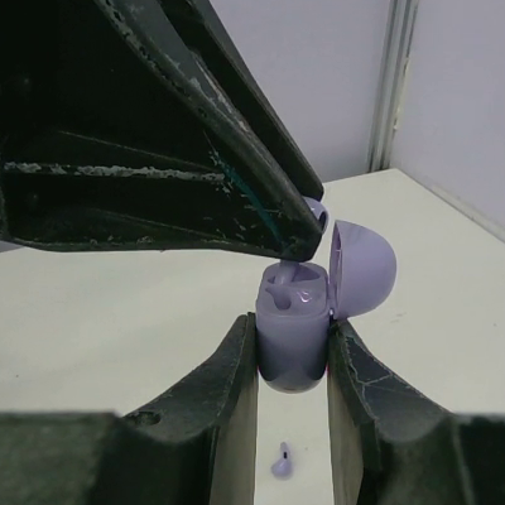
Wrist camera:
Suppose someone pokes the lid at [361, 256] so it slides left in the picture; does it go toward the centre or away from the centre of the frame?
A: toward the centre
B: away from the centre
A
Is the lid lost if only the left half of the frame is kept?
A: yes
B: no
A
